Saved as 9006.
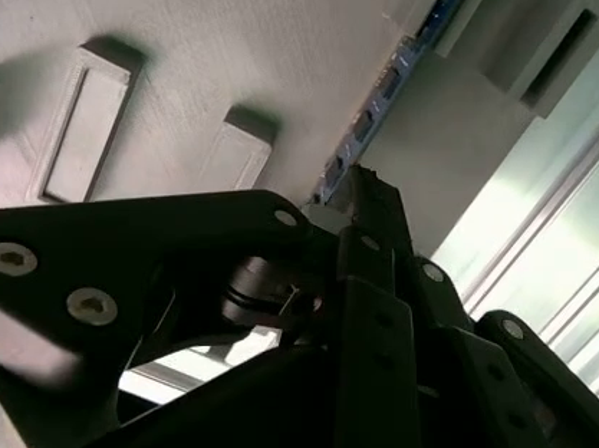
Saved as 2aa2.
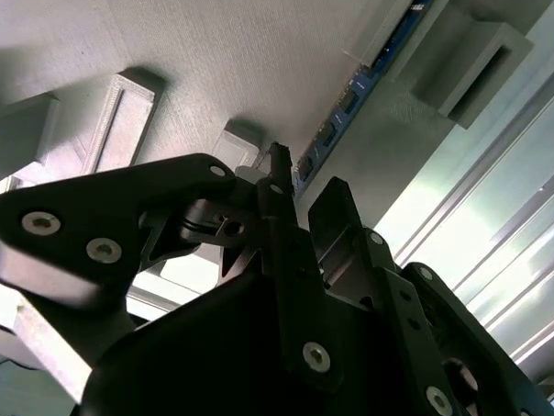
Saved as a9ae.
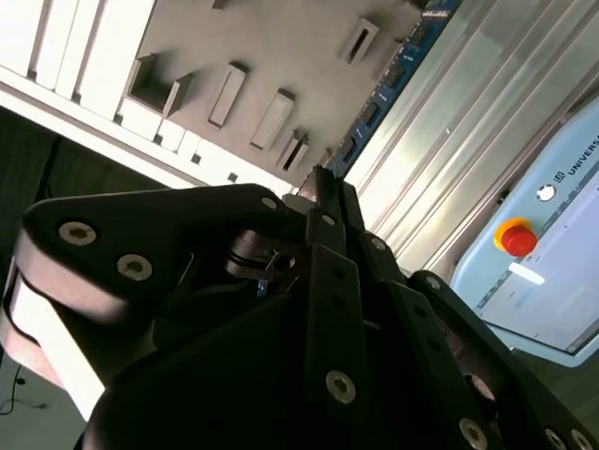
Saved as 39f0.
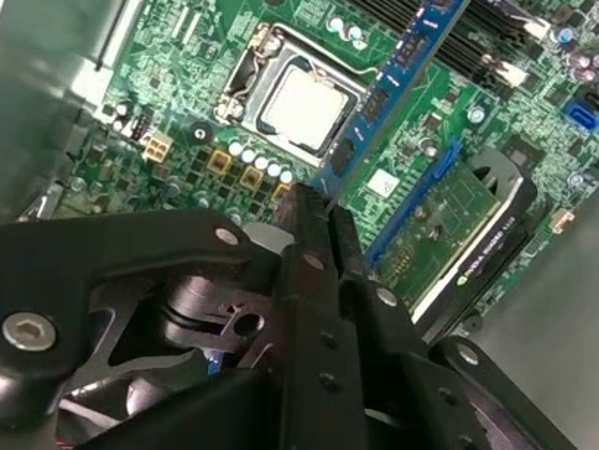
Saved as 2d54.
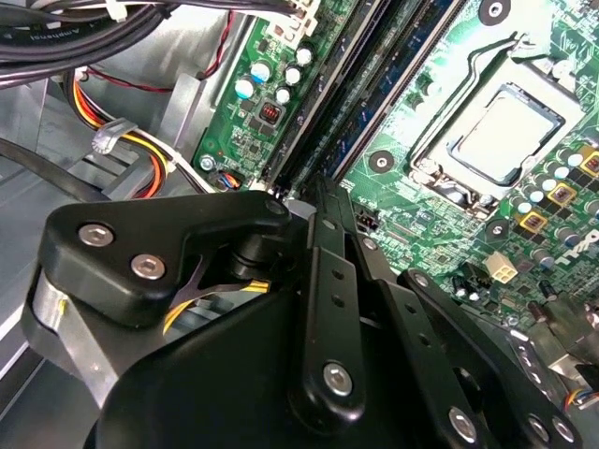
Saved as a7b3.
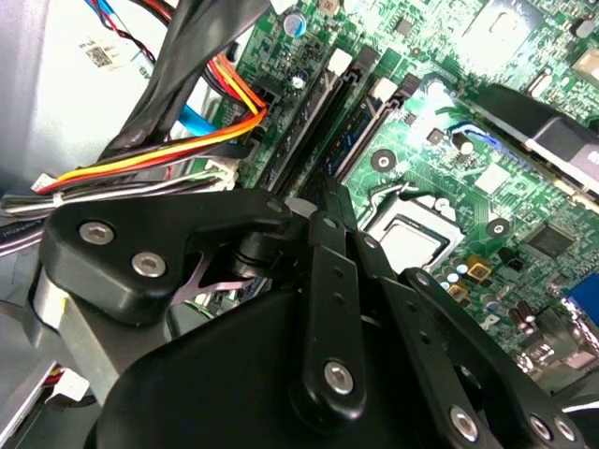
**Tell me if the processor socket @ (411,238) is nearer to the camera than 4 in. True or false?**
False

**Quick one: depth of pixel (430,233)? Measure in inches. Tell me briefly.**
Looks like 7.7 in.

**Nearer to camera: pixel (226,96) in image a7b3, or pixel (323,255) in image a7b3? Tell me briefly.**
Closer: pixel (323,255) in image a7b3

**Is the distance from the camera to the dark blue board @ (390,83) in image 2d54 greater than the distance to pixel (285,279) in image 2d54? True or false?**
True

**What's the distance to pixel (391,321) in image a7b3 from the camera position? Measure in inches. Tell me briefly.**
About 3.5 in from the camera.

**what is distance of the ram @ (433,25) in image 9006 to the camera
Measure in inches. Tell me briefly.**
6.0 in from the camera.

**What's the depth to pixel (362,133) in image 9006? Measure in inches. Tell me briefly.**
6.8 in or so.

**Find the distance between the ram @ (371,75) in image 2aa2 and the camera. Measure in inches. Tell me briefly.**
Looks like 5.1 in.

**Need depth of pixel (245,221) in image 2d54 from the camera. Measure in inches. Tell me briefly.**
4.1 in from the camera.

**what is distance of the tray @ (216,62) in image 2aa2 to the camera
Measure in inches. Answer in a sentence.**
It's roughly 5.8 in from the lens.

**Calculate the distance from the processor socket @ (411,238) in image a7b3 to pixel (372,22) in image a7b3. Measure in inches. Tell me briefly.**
~4.2 in

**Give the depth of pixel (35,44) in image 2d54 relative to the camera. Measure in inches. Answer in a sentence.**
I'd say 3.9 in.

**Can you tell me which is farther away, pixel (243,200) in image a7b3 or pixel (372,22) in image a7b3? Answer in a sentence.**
That's pixel (372,22) in image a7b3.

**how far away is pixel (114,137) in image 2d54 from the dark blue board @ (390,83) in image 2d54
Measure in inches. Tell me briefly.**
Best guess: 4.5 in.

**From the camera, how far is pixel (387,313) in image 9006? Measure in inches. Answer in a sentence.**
That's 3.9 in.

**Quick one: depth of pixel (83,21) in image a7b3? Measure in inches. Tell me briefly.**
About 6.6 in.

